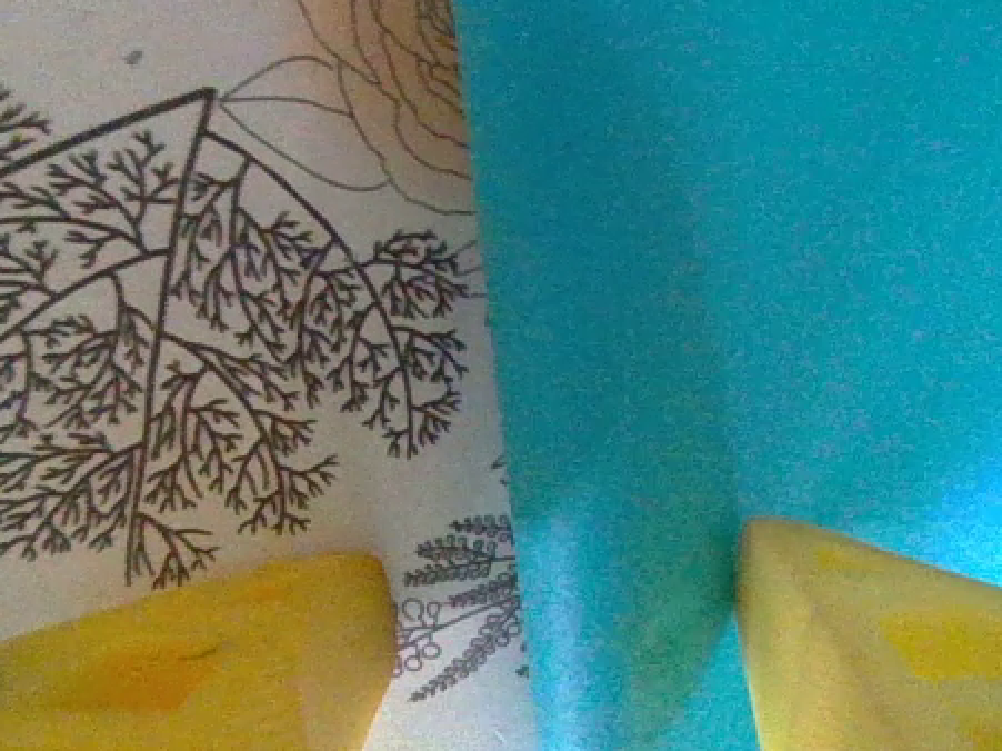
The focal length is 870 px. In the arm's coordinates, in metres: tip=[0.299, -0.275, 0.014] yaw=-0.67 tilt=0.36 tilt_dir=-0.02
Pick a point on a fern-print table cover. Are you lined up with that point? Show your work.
Fern-print table cover: at (152, 336)
Spot straight below the gripper: (548, 566)
Gap right in the picture ≈ -0.037 m
Gap up in the picture ≈ 0.031 m
Picture right, in the arm's axes = (cos(yaw), sin(yaw)) = (cos(-0.67), sin(-0.67)) = (0.784, -0.621)
Picture up, in the arm's axes = (-sin(yaw), cos(yaw)) = (0.621, 0.784)
Move = gap right × picture right + gap up × picture up = -0.037 × (0.784, -0.621) + 0.031 × (0.621, 0.784) = (-0.010, 0.047) m
New position = tip + move = (0.299, -0.275) + (-0.010, 0.047) = (0.289, -0.228) m
Length of the move = √((-0.010)² + 0.047²) = 0.048 m
Lined up (within 0.02 m)? 0.048 ≥ 0.02, so no
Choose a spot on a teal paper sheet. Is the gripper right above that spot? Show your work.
Teal paper sheet: at (838, 5)
Spot straight below the gripper: (548, 566)
Gap right in the picture ≈ 0.029 m
Gap up in the picture ≈ 0.058 m
Picture right, in the arm's axes = (cos(yaw), sin(yaw)) = (cos(-0.67), sin(-0.67)) = (0.784, -0.621)
Picture up, in the arm's axes = (-sin(yaw), cos(yaw)) = (0.621, 0.784)
Move = gap right × picture right + gap up × picture up = 0.029 × (0.784, -0.621) + 0.058 × (0.621, 0.784) = (0.059, 0.027) m
New position = tip + move = (0.299, -0.275) + (0.059, 0.027) = (0.358, -0.248) m
Length of the move = √(0.059² + 0.027²) = 0.065 m
Lined up (within 0.02 m)? 0.065 ≥ 0.02, so no
